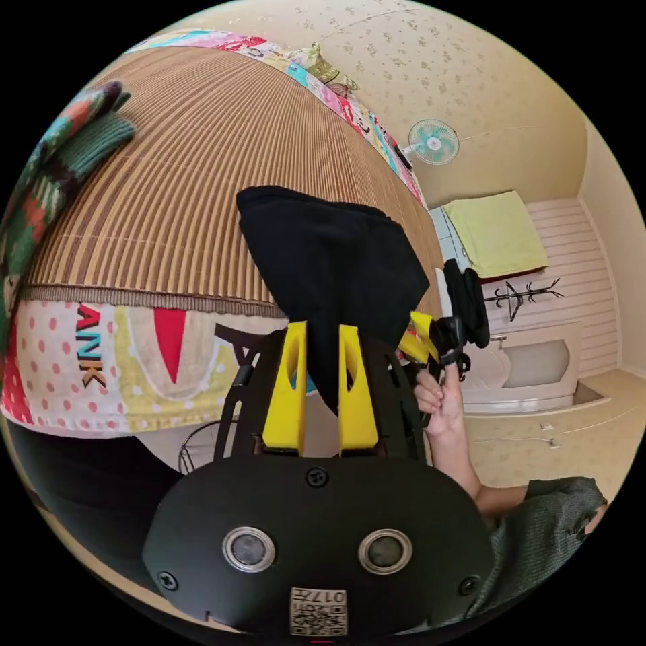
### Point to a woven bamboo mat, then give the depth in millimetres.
column 182, row 195, 121 mm

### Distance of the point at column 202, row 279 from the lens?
138 mm

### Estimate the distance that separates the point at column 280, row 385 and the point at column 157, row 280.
132 mm

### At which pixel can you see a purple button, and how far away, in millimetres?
purple button not visible

